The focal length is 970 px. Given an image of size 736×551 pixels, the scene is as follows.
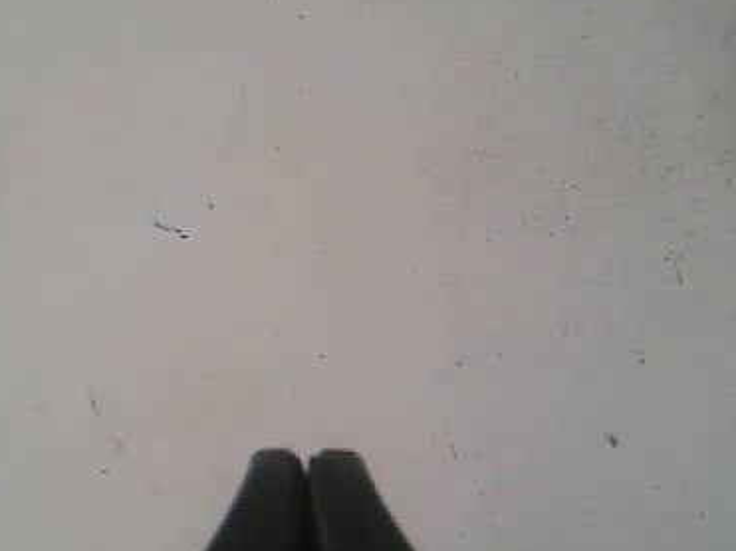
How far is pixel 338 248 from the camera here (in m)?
0.30

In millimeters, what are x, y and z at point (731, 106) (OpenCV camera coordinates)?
(125, -59, 351)

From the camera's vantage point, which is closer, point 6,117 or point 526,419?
point 526,419

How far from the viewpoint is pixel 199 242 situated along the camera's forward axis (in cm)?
30.7

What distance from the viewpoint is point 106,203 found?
319 mm

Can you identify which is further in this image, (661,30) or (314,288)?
(661,30)

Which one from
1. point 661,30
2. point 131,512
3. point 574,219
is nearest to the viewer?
point 131,512

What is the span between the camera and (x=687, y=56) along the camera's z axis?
369 mm

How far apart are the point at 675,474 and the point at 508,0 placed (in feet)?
0.69

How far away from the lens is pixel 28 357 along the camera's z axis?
11.02 inches

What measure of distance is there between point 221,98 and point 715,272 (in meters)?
0.18

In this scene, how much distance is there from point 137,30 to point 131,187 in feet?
0.30

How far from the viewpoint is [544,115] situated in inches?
13.64

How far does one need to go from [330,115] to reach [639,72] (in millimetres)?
113

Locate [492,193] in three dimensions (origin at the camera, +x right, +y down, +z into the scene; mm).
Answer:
(40, -27, 321)

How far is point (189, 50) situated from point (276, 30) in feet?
0.12

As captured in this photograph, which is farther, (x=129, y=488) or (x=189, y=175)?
(x=189, y=175)

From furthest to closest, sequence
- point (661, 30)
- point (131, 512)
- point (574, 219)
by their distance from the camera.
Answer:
point (661, 30) > point (574, 219) > point (131, 512)

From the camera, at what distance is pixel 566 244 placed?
1.005 ft

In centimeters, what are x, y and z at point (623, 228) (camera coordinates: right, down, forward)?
(7.9, -1.5, 31.1)

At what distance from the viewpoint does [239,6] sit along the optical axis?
392 millimetres

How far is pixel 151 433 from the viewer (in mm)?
264

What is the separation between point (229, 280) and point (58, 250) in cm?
5.8
